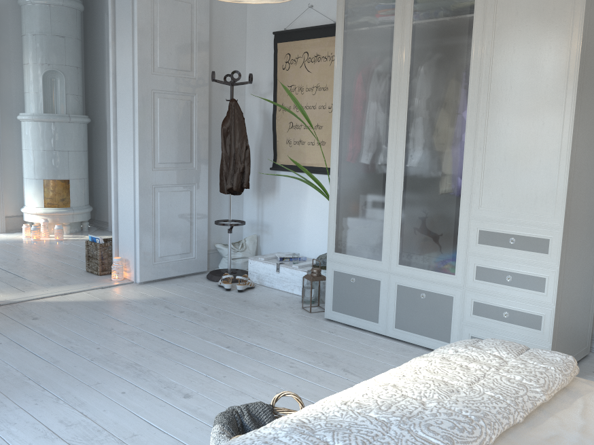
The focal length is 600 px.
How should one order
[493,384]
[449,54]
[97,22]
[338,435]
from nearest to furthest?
[338,435] < [493,384] < [449,54] < [97,22]

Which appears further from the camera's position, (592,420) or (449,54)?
(449,54)

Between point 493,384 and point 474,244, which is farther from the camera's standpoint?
point 474,244

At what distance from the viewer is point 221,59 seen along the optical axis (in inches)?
200

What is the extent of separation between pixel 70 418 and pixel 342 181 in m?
4.28

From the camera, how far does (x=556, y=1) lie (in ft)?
9.12

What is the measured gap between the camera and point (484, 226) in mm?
3099

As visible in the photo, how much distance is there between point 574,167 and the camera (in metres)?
2.86

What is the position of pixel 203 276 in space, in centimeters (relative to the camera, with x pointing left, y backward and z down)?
(78, -499, 45)

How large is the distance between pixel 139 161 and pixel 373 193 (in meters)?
2.72

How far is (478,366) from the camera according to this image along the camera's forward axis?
1517 mm

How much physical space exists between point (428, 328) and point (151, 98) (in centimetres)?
266

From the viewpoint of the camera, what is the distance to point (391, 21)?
670 cm

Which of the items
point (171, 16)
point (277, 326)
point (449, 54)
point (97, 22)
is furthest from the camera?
point (97, 22)

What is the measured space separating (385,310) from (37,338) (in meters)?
2.00

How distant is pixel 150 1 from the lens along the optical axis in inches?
175

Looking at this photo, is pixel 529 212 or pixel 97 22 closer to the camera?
pixel 529 212

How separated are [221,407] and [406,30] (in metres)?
2.20

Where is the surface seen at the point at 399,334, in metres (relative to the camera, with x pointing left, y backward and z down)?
(-0.60, -3.51, 0.65)

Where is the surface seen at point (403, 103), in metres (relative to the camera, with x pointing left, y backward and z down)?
(-0.59, -3.37, -0.66)

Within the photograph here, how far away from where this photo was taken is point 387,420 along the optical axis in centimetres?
118

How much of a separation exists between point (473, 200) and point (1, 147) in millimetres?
5573

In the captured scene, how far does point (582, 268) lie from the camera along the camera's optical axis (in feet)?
10.2
